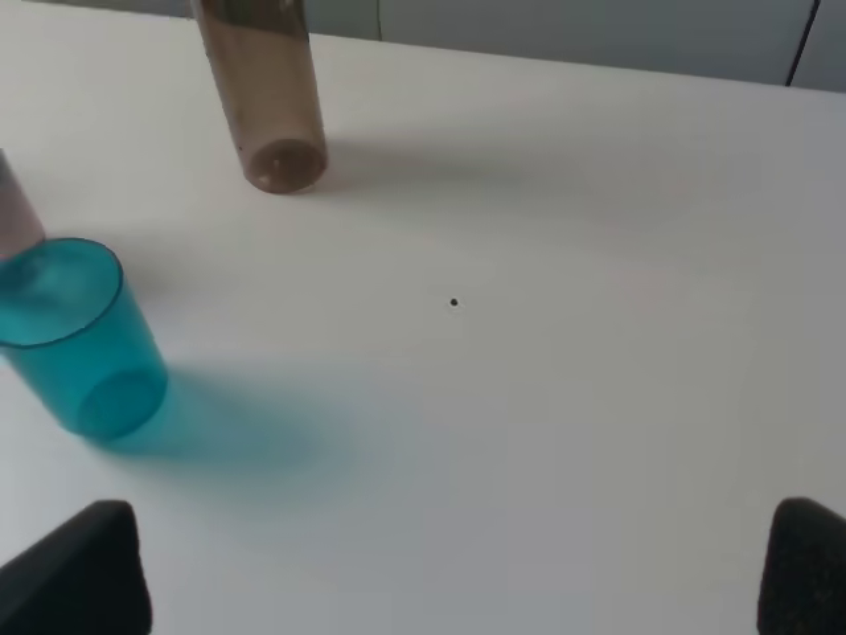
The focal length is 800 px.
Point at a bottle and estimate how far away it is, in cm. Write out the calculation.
Pixel: (267, 98)
Endpoints: (221, 100), (315, 84)
Apparent size = √((315 − 221)² + (100 − 84)²) = 95 px
True size ≈ 6.0 cm
Distance from the camera = focal length × true size ÷ apparent size = 800 × 6.0 ÷ 95 = 50.5 cm
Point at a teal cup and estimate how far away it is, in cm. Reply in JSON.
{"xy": [74, 339], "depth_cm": 37.0}
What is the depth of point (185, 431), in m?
0.437
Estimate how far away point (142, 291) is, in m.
0.501
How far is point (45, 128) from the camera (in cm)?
60.3
